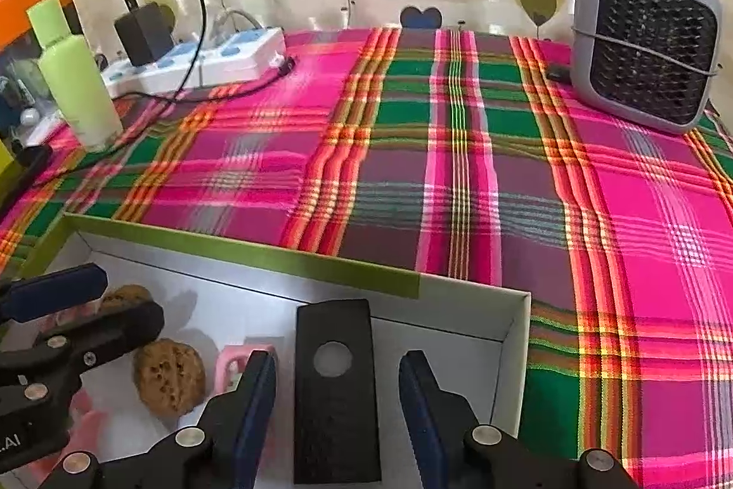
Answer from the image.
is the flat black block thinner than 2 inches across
yes

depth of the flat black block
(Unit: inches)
The depth is 4.7 inches.

